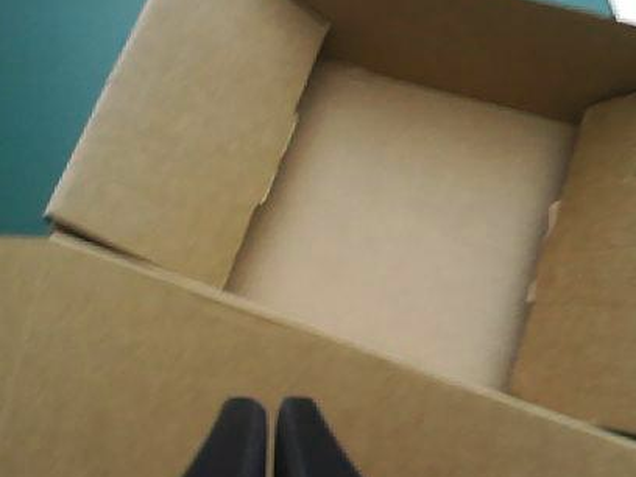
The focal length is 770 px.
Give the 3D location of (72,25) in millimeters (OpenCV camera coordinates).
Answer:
(-163, -141, 505)

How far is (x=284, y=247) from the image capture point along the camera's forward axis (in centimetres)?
43.7

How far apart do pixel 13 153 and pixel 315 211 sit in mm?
195

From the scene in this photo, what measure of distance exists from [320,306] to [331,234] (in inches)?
1.68

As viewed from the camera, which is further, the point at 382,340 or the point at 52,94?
the point at 52,94

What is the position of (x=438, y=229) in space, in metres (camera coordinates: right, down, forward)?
(0.067, -0.005, 0.438)

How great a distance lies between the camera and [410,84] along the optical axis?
0.471 meters

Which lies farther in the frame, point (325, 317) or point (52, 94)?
point (52, 94)

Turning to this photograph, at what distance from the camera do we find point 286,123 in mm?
431

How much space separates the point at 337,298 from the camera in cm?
42.6

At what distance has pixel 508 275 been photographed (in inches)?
16.89

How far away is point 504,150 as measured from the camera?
45.5 centimetres

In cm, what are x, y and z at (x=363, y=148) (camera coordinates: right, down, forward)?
(2.7, -5.3, 45.7)

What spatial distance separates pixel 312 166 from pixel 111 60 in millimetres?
155

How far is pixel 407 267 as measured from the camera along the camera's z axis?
431 mm

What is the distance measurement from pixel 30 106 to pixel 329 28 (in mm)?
198

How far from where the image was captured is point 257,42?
0.407 metres

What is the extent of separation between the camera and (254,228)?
1.449ft

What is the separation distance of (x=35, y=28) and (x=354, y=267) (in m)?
0.270

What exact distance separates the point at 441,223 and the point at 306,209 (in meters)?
0.077
